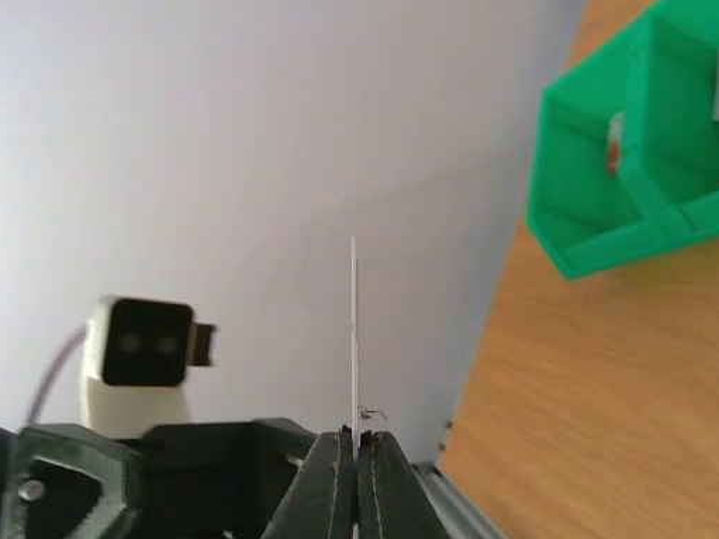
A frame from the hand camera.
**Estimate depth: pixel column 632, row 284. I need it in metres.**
0.456 metres

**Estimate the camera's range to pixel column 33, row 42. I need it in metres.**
0.558 metres

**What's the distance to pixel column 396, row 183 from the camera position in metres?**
0.690 metres

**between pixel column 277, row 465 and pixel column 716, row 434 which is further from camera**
Pixel column 716, row 434

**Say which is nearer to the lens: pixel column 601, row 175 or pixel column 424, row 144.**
Pixel column 601, row 175

